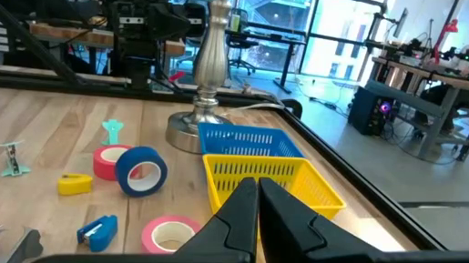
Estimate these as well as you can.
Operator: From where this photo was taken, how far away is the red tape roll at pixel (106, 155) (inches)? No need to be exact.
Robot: around 17 in
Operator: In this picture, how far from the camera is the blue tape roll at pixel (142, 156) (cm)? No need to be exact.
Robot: around 36 cm
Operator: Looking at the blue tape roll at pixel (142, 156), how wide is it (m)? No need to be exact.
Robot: around 0.06 m
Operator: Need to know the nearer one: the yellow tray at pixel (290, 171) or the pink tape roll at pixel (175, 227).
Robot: the pink tape roll
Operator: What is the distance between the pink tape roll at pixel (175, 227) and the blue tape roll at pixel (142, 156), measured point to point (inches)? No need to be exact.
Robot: around 4 in
